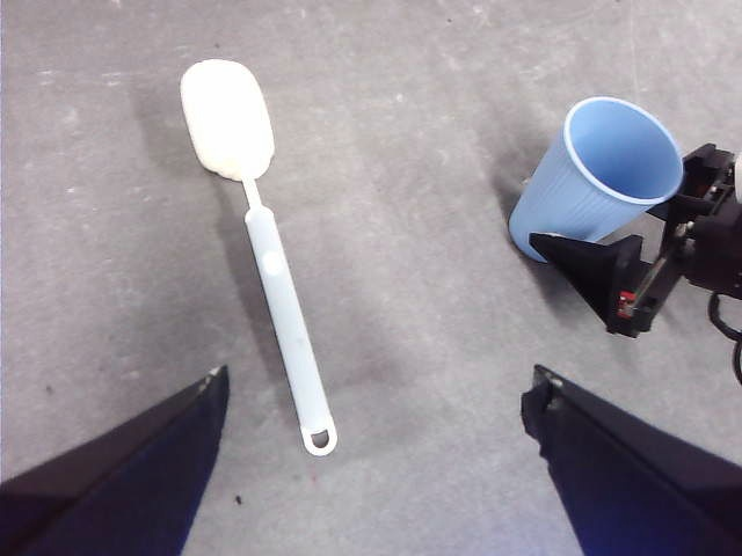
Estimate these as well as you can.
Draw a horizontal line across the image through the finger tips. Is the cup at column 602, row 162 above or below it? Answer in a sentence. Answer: The cup at column 602, row 162 appears above the finger tips in the image.
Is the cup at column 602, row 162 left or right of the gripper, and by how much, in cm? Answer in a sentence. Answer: The off-center distance of the cup at column 602, row 162 from the gripper centerline is 16.2 cm right.
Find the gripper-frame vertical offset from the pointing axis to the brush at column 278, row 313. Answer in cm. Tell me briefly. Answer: Move the gripper 6.4 cm down.
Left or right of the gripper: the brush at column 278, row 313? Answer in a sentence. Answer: Relative to the gripper, the brush at column 278, row 313 is on the left.
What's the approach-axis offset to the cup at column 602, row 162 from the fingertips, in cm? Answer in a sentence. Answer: Projected onto the approach axis, the distance from the fingertips to the cup at column 602, row 162 comes to 27.7 cm.
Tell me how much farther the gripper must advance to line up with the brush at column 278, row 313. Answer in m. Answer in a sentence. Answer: The fingertips would come level with the brush at column 278, row 313 after a forward move of 0.187 m.
